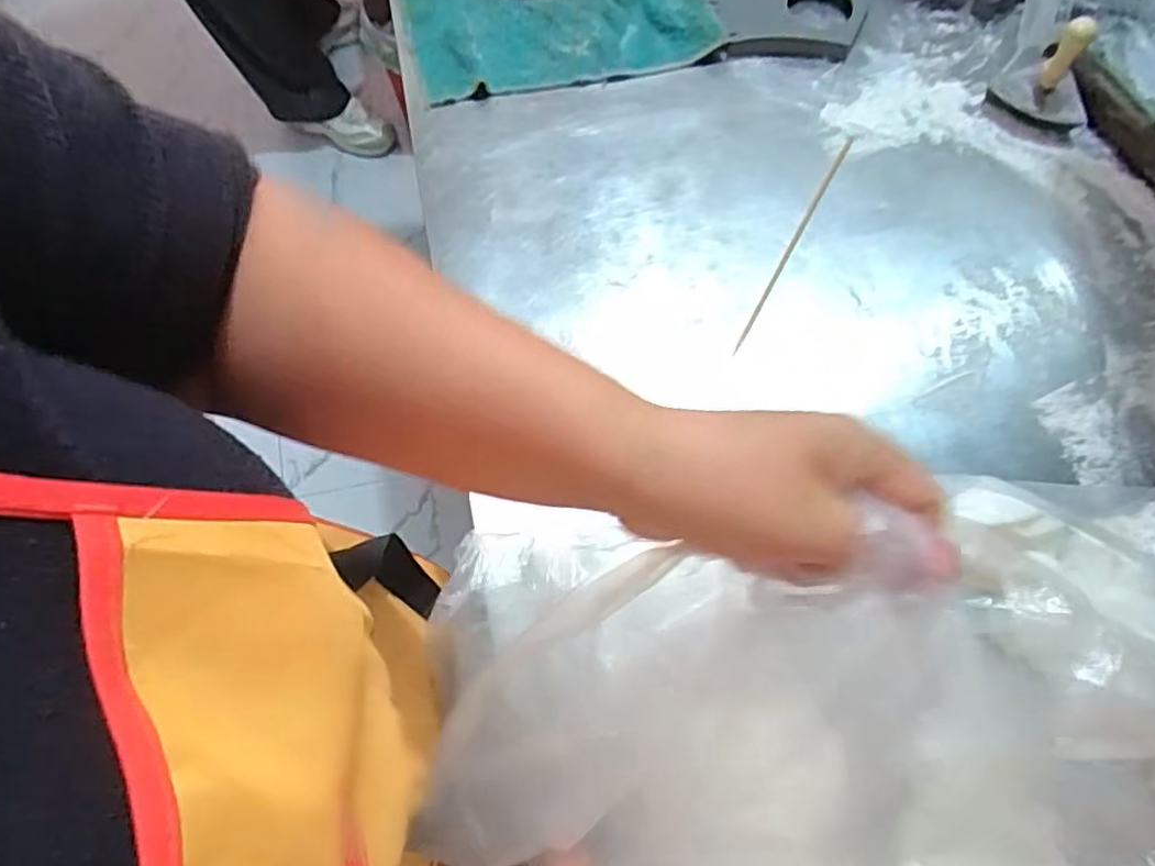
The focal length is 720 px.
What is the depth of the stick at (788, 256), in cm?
57.5
